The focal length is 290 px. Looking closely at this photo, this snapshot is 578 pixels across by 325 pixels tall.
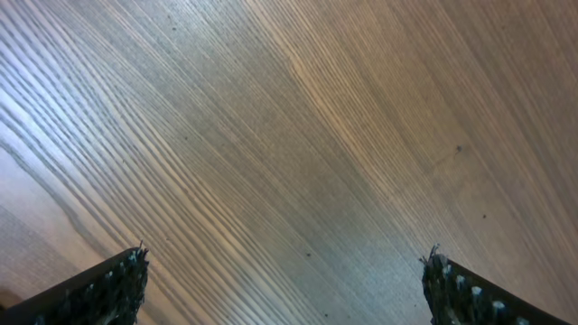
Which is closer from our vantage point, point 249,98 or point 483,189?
point 249,98

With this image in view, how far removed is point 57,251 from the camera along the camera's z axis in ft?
0.895

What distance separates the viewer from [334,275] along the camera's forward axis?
1.001 feet

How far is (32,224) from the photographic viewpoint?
0.264 meters

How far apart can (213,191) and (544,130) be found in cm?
32.7

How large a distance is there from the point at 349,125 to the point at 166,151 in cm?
16.4

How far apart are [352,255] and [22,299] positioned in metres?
0.328

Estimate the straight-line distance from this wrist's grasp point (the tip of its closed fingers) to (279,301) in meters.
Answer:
0.240

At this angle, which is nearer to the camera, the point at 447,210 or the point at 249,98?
the point at 249,98

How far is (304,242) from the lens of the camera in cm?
29.2

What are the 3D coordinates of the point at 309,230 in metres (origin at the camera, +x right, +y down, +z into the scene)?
(0.019, 0.066, 0.289)

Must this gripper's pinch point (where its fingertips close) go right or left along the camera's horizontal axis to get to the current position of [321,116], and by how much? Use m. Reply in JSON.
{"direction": "right", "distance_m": 0.029}

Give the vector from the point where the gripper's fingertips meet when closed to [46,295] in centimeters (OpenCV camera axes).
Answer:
(-5.1, -0.5, -3.3)

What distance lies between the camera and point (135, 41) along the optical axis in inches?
9.19

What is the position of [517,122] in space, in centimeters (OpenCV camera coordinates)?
(22.1, -4.0, 28.1)

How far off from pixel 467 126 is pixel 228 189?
233 mm

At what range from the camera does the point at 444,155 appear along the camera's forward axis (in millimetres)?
282

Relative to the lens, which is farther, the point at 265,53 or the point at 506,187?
the point at 506,187

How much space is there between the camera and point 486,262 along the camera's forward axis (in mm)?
319

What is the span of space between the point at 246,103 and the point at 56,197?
19.0cm

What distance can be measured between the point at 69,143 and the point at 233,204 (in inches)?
5.87

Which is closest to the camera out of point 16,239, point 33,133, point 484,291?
point 484,291

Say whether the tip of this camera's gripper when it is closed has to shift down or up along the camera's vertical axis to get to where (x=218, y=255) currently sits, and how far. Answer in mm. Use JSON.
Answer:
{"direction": "down", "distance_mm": 57}

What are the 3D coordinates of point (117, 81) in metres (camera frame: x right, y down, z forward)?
(-0.142, -0.067, 0.240)

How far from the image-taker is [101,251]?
0.908 ft

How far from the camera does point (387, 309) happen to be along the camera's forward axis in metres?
0.323

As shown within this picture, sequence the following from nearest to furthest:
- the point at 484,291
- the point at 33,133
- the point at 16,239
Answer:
the point at 484,291
the point at 33,133
the point at 16,239
